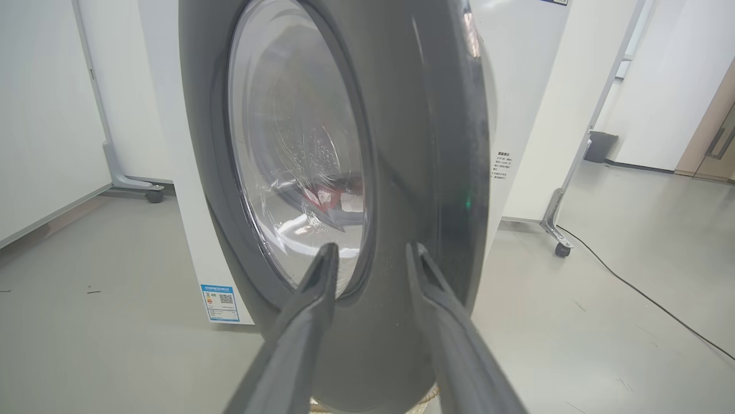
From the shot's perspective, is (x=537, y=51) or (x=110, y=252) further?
(x=110, y=252)

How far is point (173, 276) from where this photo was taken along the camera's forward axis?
597mm

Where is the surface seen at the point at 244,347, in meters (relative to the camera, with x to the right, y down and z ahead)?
(-0.222, 0.271, 0.504)

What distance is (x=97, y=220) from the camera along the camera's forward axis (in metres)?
0.703

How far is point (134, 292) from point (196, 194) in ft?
1.176

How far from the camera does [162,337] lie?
19.22 inches

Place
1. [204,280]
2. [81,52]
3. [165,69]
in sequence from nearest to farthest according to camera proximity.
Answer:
[165,69]
[204,280]
[81,52]

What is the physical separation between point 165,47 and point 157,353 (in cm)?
48.3

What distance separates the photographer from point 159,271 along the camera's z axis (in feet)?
1.982

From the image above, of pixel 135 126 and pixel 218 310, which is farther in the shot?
pixel 135 126

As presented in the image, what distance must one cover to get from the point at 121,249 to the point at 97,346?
255 millimetres

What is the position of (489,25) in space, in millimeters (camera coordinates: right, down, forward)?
(136, -191, 304)

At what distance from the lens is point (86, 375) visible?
40.9cm

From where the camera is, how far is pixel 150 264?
2.018 feet

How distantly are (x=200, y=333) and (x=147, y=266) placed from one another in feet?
0.748

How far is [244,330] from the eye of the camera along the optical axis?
0.531 meters

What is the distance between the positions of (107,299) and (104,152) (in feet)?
1.455

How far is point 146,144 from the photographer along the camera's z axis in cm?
74.8

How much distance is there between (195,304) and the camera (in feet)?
1.829

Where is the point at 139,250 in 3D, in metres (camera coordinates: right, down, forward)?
(-0.532, 0.123, 0.643)

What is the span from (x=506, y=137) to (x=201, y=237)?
0.447 metres

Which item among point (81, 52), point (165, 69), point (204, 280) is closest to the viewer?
point (165, 69)

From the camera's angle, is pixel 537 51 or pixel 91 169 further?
pixel 91 169
